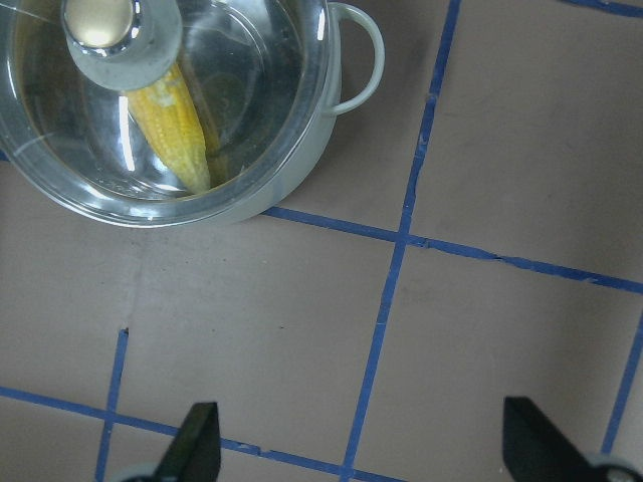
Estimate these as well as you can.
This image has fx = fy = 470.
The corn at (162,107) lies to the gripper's left.
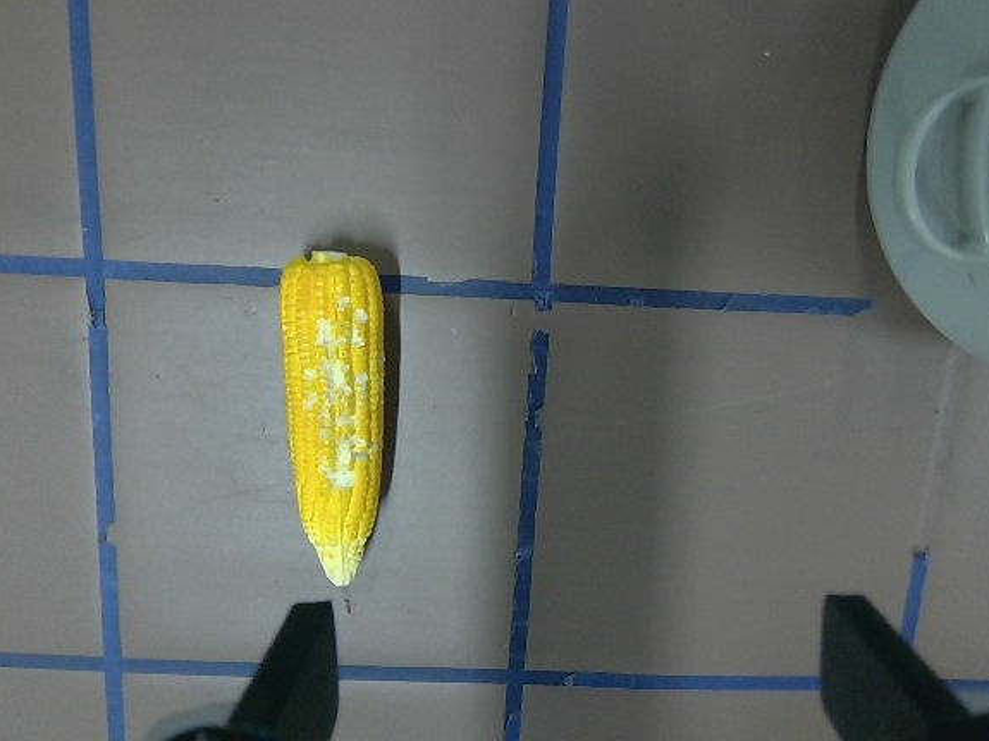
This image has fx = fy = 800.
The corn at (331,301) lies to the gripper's left.
